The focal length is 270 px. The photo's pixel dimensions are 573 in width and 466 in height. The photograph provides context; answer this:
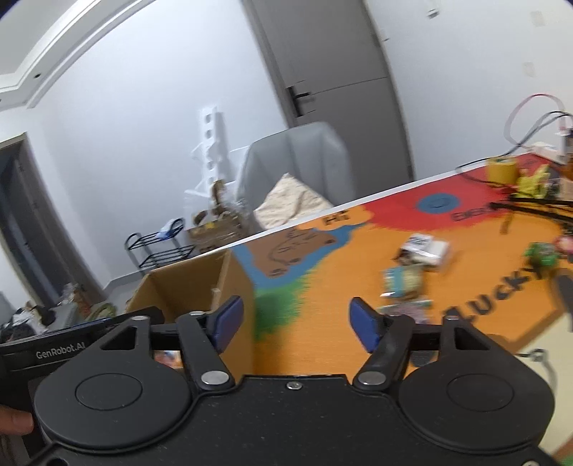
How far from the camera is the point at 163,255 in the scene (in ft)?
7.481

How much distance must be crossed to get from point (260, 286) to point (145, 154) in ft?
6.594

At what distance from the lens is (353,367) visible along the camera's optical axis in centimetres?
25.8

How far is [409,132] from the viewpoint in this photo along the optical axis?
5.908 feet

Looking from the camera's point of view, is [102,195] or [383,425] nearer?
[383,425]

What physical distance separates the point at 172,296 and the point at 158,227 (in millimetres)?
2059

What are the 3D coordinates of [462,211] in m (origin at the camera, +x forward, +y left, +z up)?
(0.428, -0.313, 0.047)

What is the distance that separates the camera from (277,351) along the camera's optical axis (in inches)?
12.30

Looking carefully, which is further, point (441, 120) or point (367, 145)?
point (367, 145)

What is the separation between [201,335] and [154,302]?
1.177ft

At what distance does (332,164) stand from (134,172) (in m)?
1.779

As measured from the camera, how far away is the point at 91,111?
65.57 inches

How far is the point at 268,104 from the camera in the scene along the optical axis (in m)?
1.776

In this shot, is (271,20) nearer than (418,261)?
No

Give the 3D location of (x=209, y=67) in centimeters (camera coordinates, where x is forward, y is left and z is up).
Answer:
(162.1, 62.4, 124.3)

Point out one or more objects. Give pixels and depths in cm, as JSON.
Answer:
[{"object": "box", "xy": [193, 283], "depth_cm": 39.2}, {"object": "yellow tape roll", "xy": [503, 170], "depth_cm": 42.3}]

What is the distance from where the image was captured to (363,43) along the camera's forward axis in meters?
1.554

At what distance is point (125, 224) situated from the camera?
2168mm
